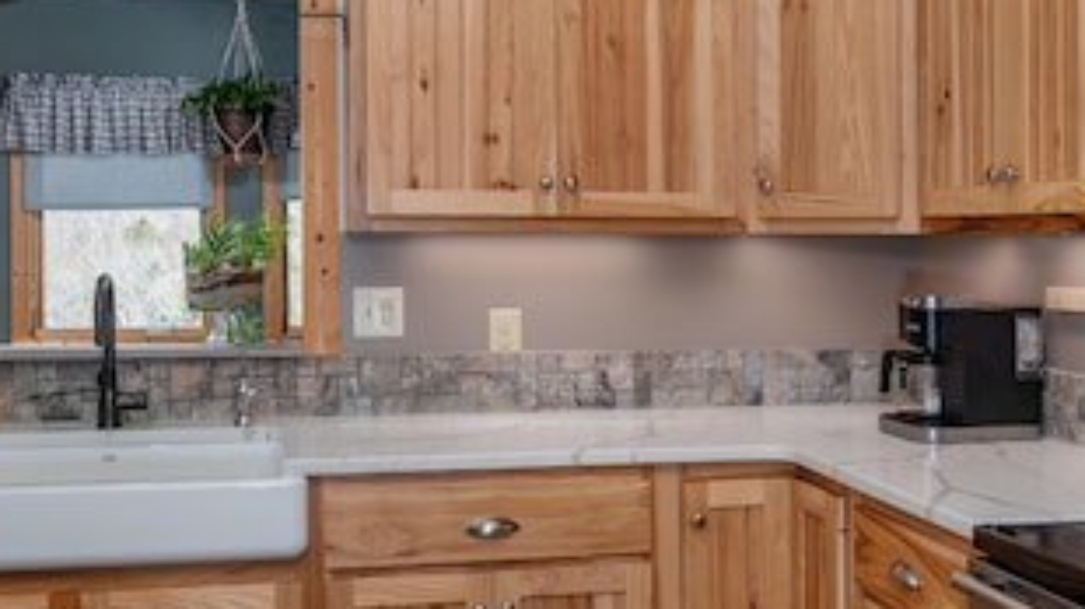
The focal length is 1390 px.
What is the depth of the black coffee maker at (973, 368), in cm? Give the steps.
Edge pixels: (880, 366), (1046, 366)
Actual size ≈ 33.6 cm
Size in pixels = 1046 - 880 = 166 px
Depth = focal length × actual size / size in pixels = 1390 × 33.6 / 166 = 281.3 cm
